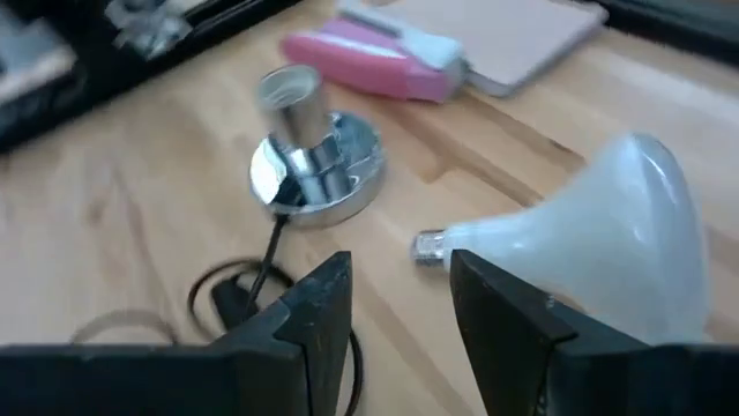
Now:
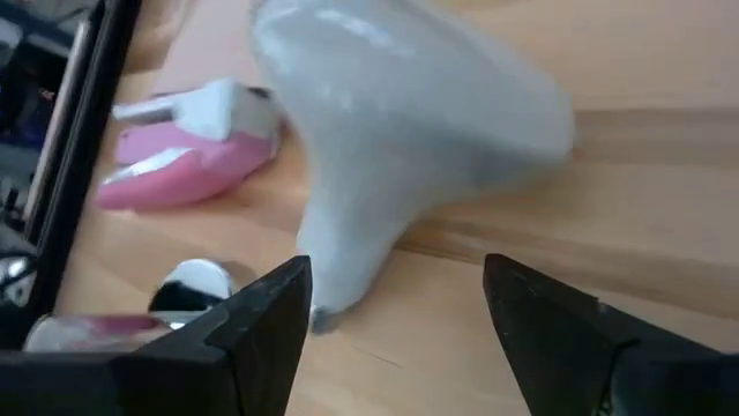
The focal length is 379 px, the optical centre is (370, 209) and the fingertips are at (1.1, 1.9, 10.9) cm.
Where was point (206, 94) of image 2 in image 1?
[440, 40]
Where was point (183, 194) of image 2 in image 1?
[365, 79]
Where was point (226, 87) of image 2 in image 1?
[459, 46]
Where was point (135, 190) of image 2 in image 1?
[340, 54]
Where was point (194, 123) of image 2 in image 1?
[415, 47]
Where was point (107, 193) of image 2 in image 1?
[303, 41]
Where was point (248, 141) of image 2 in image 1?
[443, 82]
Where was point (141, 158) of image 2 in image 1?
[352, 38]
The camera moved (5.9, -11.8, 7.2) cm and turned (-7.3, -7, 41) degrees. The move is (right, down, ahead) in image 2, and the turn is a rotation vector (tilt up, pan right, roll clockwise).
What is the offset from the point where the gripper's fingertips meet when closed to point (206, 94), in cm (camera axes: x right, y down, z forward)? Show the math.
Match in image 1: (440, 40)
Lens distortion: small
Corrected for the turn = (440, 40) rotated by (7.3, 7, -41) degrees = (334, -42)
Shift in y = -42 - 94 = -136 px
Pixels from centre = -42 - 209 = -251 px
Depth = (focal length * move down - pixels from centre * move ahead) / shift = (379 * (-11.8) - (-251) * 7.2) / (-136) = (-4472.2 - (-1807.2)) / (-136) = -2665 / (-136) = 19.6 cm
Right of the camera = (x - centre x) * depth / focal length = (206 - 370) * 19.6 / 379 = -8.5 cm
Down from the camera = (y - centre y) * depth / focal length = (94 - 209) * 19.6 / 379 = -5.9 cm
From the fingertips = (right, down, depth) - fingertips = (-8.5, -5.9, 19.6) - (1.1, 1.9, 10.9) = (-9.6, -7.8, 8.7) cm
Between the fingers? no
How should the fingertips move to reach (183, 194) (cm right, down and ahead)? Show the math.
Match in image 1: (365, 79)
Lens distortion: small
Corrected for the turn = (365, 79) rotated by (7.3, 7, -41) degrees = (304, 49)
Shift in y = 49 - 194 = -145 px
Pixels from centre = 49 - 209 = -160 px
Depth = (focal length * move down - pixels from centre * move ahead) / shift = (379 * (-11.8) - (-160) * 7.2) / (-145) = (-4472.2 - (-1152)) / (-145) = -3320.2 / (-145) = 22.9 cm
Right of the camera = (x - centre x) * depth / focal length = (183 - 370) * 22.9 / 379 = -11.3 cm
Down from the camera = (y - centre y) * depth / focal length = (194 - 209) * 22.9 / 379 = -0.9 cm
From the fingertips = (right, down, depth) - fingertips = (-11.3, -0.9, 22.9) - (1.1, 1.9, 10.9) = (-12.4, -2.8, 12.0) cm
Between the fingers? no
